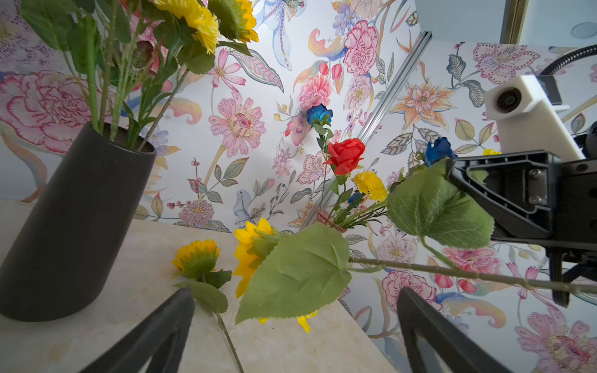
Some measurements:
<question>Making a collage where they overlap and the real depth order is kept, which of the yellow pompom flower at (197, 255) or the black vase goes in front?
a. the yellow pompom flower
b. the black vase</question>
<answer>b. the black vase</answer>
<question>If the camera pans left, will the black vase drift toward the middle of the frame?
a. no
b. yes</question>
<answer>b. yes</answer>
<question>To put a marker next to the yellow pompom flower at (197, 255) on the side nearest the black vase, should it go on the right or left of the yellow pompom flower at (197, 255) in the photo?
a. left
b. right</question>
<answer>a. left</answer>
